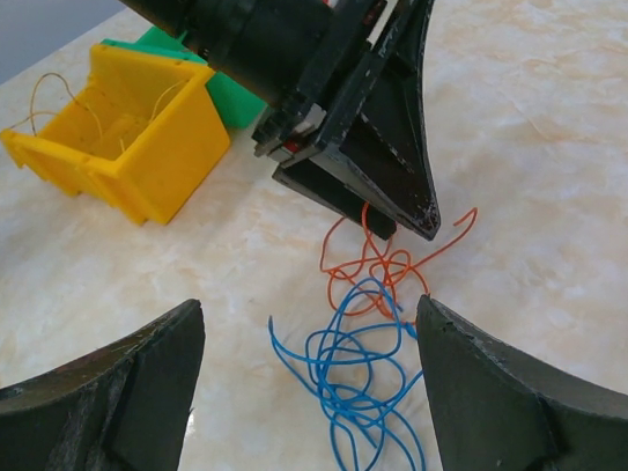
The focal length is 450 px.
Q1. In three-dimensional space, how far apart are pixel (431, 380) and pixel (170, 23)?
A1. Roughly 0.183 m.

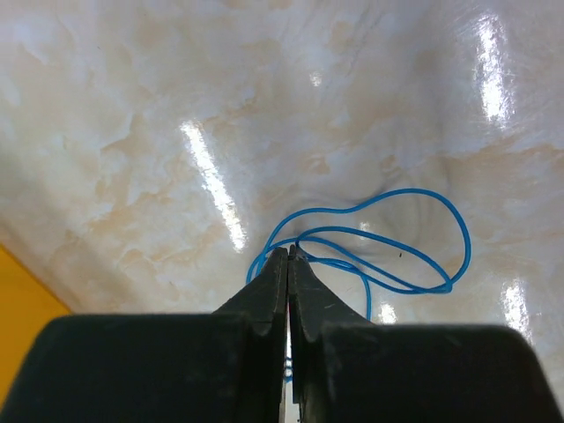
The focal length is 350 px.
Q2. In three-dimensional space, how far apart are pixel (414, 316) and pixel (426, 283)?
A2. Roughly 0.021 m.

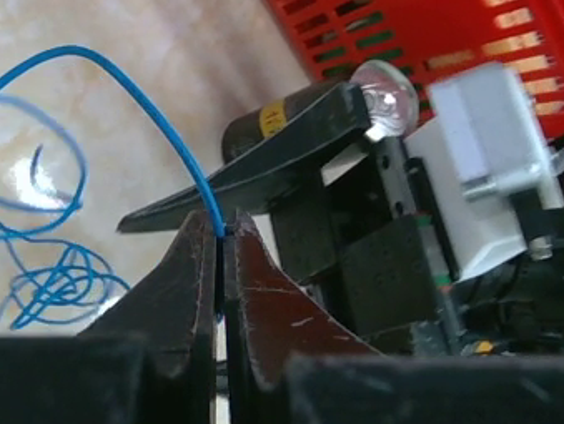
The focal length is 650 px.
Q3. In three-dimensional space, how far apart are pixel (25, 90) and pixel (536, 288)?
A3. Roughly 0.315 m.

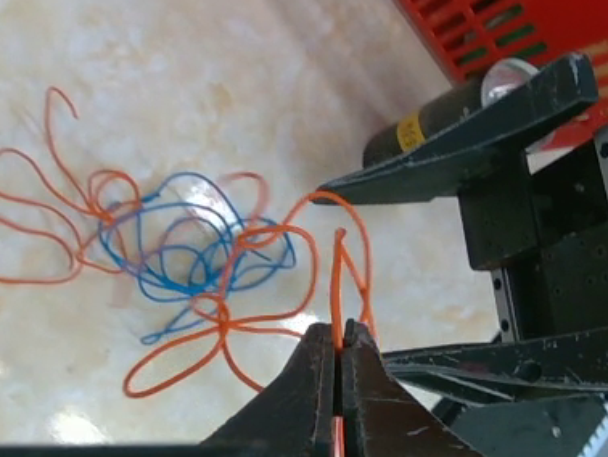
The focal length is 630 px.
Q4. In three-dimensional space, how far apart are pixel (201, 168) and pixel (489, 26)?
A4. Roughly 0.227 m.

